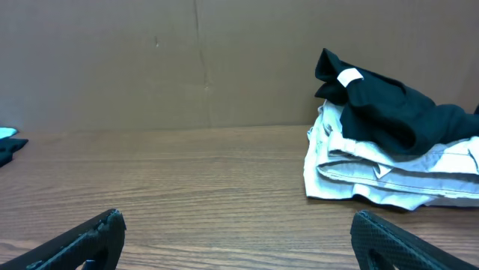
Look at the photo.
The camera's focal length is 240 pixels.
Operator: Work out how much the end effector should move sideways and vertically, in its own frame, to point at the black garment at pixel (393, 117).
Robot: right 19.0 centimeters, then down 3.3 centimeters
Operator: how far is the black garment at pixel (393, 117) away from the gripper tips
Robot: 28.3 centimeters
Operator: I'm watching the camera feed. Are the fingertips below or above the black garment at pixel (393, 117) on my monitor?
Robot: below
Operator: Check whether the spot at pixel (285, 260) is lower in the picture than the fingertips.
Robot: yes
